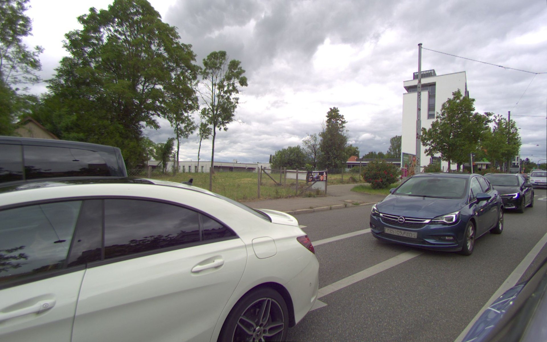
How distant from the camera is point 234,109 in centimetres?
3206

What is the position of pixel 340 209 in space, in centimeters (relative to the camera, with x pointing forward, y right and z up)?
(1060, 266, -150)

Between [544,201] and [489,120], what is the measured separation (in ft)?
45.8

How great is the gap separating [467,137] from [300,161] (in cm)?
3356

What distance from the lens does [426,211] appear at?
502cm

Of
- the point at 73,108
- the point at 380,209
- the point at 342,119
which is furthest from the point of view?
the point at 342,119

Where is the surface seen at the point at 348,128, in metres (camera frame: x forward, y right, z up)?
(64.45, 17.85, 8.55)

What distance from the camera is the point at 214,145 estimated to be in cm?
3318

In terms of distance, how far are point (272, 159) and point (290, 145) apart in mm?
4519

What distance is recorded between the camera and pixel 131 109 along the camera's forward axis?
972 inches

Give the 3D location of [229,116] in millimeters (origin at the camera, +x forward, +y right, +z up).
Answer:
(31533, -4522, 5447)

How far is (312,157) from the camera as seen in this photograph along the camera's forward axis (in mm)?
59291

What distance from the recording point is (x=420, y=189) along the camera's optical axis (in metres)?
7.11

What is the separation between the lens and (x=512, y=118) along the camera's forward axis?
141 ft

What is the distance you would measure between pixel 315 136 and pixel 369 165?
42401mm

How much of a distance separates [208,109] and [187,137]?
4.92 meters

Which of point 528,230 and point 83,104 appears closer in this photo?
point 528,230

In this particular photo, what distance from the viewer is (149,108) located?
88.6ft

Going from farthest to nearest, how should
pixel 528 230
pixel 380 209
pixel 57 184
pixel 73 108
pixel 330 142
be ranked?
pixel 330 142 → pixel 73 108 → pixel 528 230 → pixel 380 209 → pixel 57 184

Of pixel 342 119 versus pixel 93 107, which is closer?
pixel 93 107

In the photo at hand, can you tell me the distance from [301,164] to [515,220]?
4831cm

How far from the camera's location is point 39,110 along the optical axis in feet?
68.3

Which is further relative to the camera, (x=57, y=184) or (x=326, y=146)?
(x=326, y=146)
